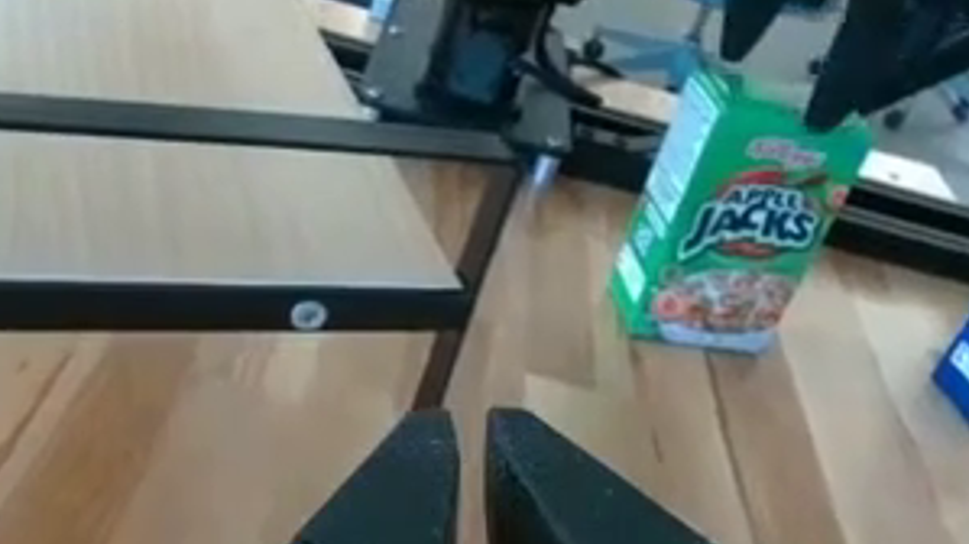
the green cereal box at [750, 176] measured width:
0.082 meters
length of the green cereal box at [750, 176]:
0.127 meters
